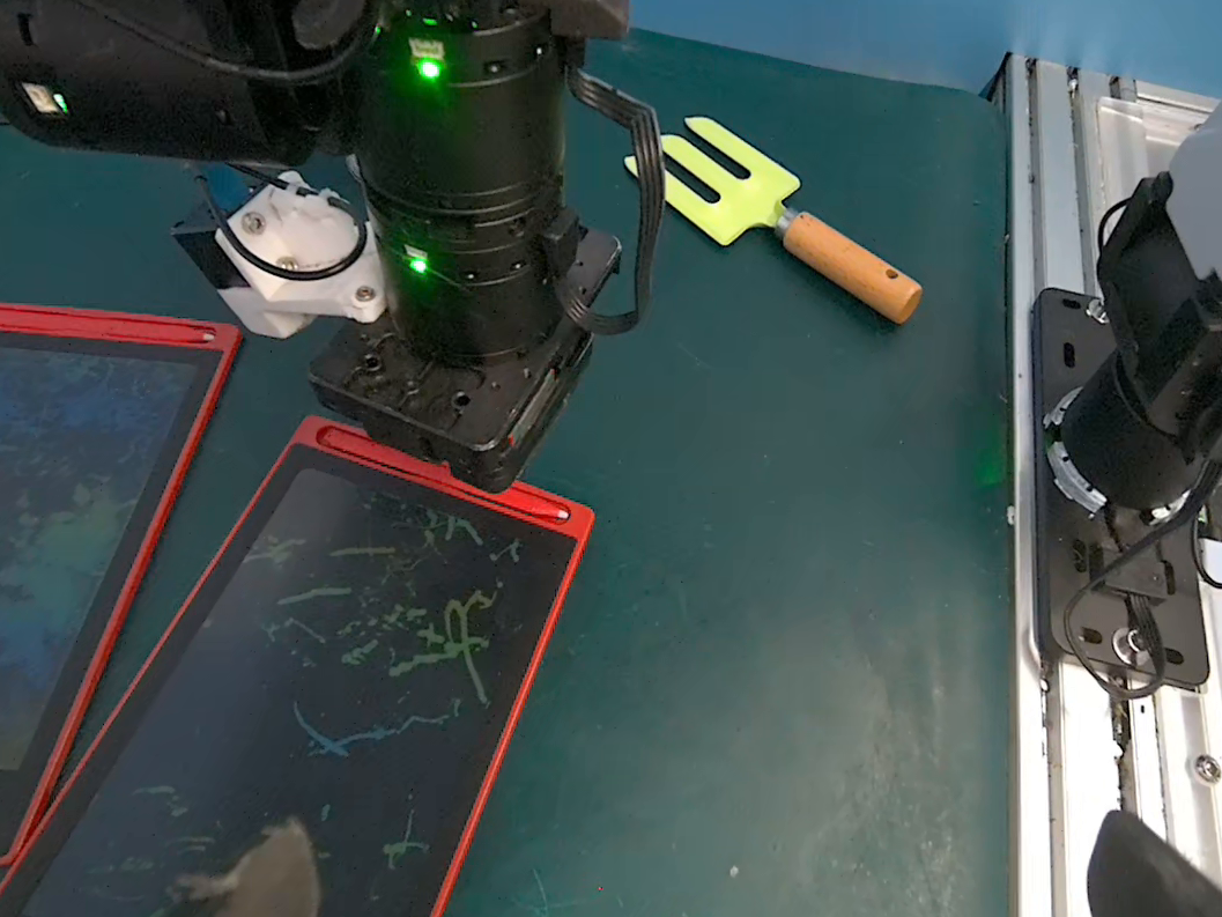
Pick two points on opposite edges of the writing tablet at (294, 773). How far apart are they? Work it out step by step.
True span ≈ 14.3 cm
Opposite edges: (118, 705), (471, 842)
Span in the image = √((471 - 118)² + (842 - 705)²) = 379 px
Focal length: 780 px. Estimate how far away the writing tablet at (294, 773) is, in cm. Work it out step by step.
Distance = focal length × true span / span in the image = 780 × 14.3 / 379 = 29.4 cm
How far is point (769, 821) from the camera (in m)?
0.291
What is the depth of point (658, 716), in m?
0.306
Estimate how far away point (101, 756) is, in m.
0.282
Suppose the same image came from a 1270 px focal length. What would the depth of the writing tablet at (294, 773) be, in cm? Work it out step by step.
Distance = focal length × true span / span in the image = 1270 × 14.3 / 379 = 47.9 cm
